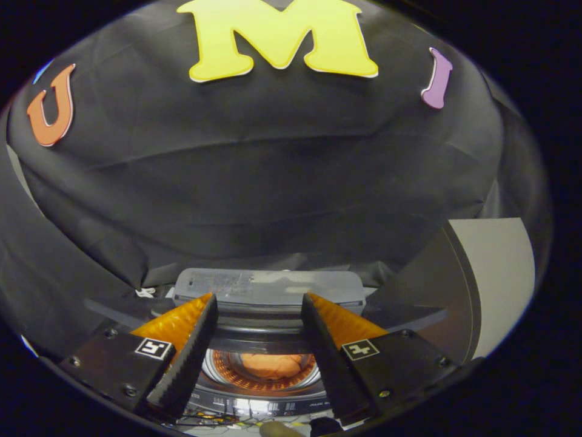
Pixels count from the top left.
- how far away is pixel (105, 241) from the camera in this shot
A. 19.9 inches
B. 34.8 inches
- A
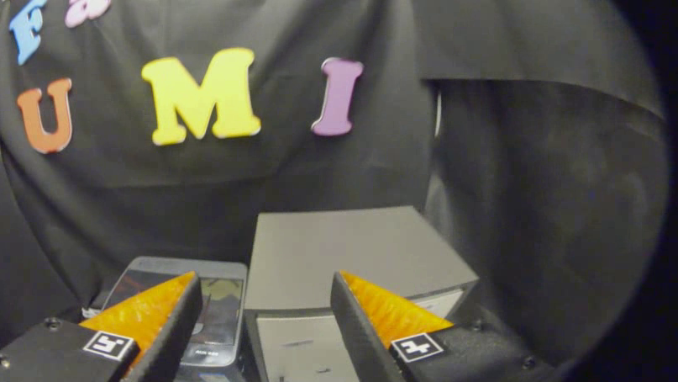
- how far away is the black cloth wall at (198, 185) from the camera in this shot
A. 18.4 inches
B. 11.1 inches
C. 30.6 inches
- C
